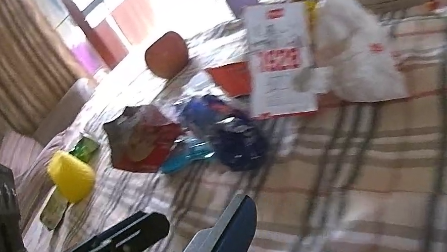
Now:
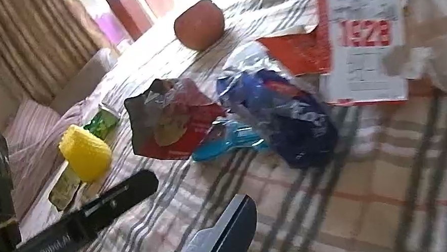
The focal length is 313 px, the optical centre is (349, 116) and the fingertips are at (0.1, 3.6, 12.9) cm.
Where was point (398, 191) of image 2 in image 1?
[306, 183]
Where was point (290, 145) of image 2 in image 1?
[228, 153]
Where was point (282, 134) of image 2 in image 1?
[221, 144]
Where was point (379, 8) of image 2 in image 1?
[289, 39]
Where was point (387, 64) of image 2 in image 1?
[295, 83]
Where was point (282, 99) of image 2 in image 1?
[221, 117]
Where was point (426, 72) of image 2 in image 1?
[330, 87]
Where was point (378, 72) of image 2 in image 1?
[289, 90]
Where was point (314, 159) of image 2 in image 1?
[250, 164]
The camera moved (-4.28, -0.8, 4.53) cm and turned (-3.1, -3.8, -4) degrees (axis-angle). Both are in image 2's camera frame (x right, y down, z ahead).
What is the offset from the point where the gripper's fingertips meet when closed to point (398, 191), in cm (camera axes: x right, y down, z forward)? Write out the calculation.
Same point in image 1: (306, 183)
Lens distortion: small
Corrected for the turn = (306, 183) rotated by (3.1, 3.8, 4) degrees = (323, 163)
Parallax in x = 323 - 398 = -75 px
Pixels from centre = 323 - 349 = -26 px
Depth = (focal length * move right - pixels from centre * move ahead) / parallax = (313 * (-4.28) - (-26) * 4.53) / (-75) = (-1339.64 - (-117.78)) / (-75) = -1221.86 / (-75) = 16.3 cm
Right of the camera = (x - centre x) * depth / focal length = (398 - 349) * 16.3 / 313 = 2.6 cm
Down from the camera = (y - centre y) * depth / focal length = (191 - 116) * 16.3 / 313 = 3.9 cm
Offset = (right, down, depth) - fingertips = (2.6, 3.9, 16.3) - (0.1, 3.6, 12.9) = (2.5, 0.3, 3.4) cm
Between the fingers? no
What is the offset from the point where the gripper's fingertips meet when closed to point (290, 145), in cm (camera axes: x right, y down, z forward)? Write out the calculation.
Same point in image 1: (228, 153)
Lens distortion: too large to triangulate
Depth by eye ≈ 18.4 cm
Right of the camera = (x - centre x) * depth / focal length = (290 - 349) * 18.4 / 313 = -3.5 cm
Down from the camera = (y - centre y) * depth / focal length = (145 - 116) * 18.4 / 313 = 1.7 cm
Offset = (right, down, depth) - fingertips = (-3.5, 1.7, 18.4) - (0.1, 3.6, 12.9) = (-3.6, -1.9, 5.5) cm
Between the fingers? no
